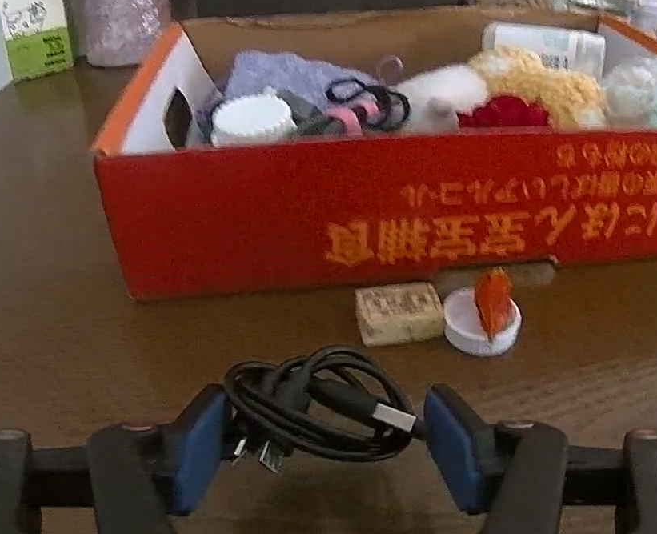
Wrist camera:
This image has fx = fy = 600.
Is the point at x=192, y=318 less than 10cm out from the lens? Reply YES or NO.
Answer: NO.
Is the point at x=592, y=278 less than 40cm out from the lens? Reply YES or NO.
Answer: YES.
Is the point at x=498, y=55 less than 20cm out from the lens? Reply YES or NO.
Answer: NO.
